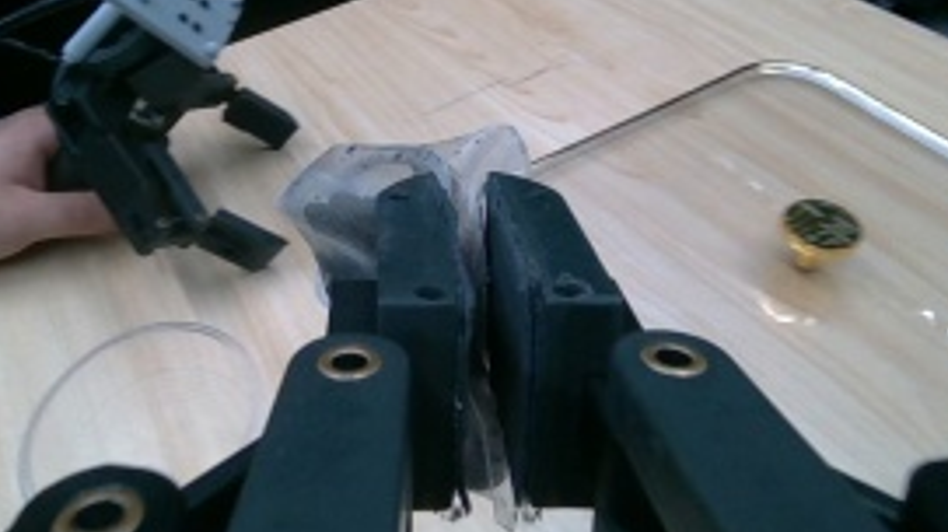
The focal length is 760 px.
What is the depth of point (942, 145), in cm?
40.7
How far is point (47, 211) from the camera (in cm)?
37.6
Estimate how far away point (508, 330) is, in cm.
8.7
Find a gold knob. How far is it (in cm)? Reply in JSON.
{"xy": [823, 229], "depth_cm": 33.4}
